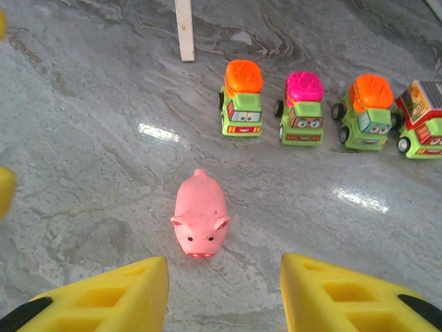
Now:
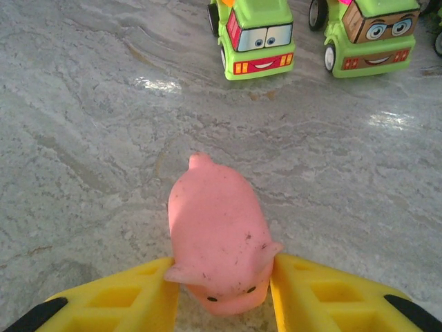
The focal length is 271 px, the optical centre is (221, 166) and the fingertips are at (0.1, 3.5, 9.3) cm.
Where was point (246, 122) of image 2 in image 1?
[230, 159]
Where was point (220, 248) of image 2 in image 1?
[200, 213]
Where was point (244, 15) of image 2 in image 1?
[237, 104]
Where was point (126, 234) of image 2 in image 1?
[150, 209]
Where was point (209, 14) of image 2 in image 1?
[219, 97]
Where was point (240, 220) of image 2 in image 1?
[213, 204]
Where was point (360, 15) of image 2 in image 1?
[294, 114]
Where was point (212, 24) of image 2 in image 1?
[219, 103]
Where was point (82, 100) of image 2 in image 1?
[135, 131]
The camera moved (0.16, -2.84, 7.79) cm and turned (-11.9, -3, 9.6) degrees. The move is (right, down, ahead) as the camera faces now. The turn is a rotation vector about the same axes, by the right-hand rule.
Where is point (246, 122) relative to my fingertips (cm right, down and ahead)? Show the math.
In image 1: (230, 159)
Lens distortion: small
Without the rotation = (230, 159) rotated by (11.9, 3, -9.6) degrees = (239, 99)
Parallax in y = 99 - 122 = -23 px
Pixels from centre = 99 - 166 = -67 px
Depth = (focal length * move down - pixels from centre * move ahead) / parallax = (271 * (-2.84) - (-67) * 7.79) / (-23) = (-769.64 - (-521.93)) / (-23) = -247.71 / (-23) = 10.8 cm
Right of the camera = (x - centre x) * depth / focal length = (246 - 221) * 10.8 / 271 = 1.0 cm
Down from the camera = (y - centre y) * depth / focal length = (122 - 166) * 10.8 / 271 = -1.8 cm
Offset = (right, down, depth) - fingertips = (1.0, -1.8, 10.8) - (0.1, 3.5, 9.3) = (0.9, -5.3, 1.5) cm
Between the fingers? no
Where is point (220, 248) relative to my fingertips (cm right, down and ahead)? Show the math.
In image 1: (200, 213)
Lens distortion: small
Without the rotation = (200, 213) rotated by (11.9, 3, -9.6) degrees = (218, 158)
Parallax in y = 158 - 248 = -90 px
Pixels from centre = 158 - 166 = -8 px
Depth = (focal length * move down - pixels from centre * move ahead) / parallax = (271 * (-2.84) - (-8) * 7.79) / (-90) = (-769.64 - (-62.32)) / (-90) = -707.32 / (-90) = 7.9 cm
Right of the camera = (x - centre x) * depth / focal length = (220 - 221) * 7.9 / 271 = 0.0 cm
Down from the camera = (y - centre y) * depth / focal length = (248 - 166) * 7.9 / 271 = 2.4 cm
Offset = (right, down, depth) - fingertips = (0.0, 2.4, 7.9) - (0.1, 3.5, 9.3) = (-0.1, -1.1, -1.4) cm
Between the fingers? maybe
